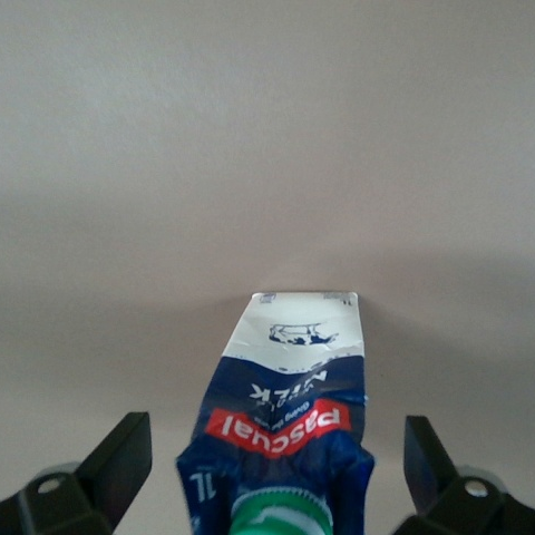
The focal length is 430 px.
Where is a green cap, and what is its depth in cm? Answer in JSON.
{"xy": [274, 509], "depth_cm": 11.8}
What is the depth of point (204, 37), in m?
0.273
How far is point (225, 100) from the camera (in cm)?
28.1
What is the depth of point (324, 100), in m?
0.278
